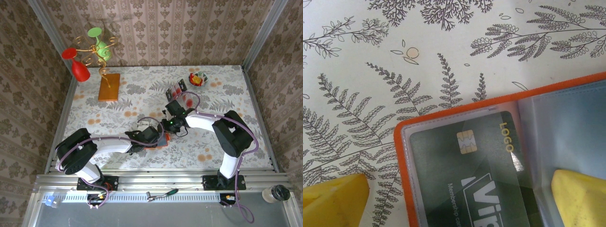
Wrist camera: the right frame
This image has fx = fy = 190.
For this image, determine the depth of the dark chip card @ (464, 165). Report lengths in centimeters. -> 9.5 cm
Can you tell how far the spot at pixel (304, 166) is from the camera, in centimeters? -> 10.3 cm
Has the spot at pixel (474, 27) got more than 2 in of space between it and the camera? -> yes
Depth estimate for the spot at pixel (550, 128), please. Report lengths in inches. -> 3.9 in
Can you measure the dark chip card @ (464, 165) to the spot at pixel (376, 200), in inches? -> 2.1 in
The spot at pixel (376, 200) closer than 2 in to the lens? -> no
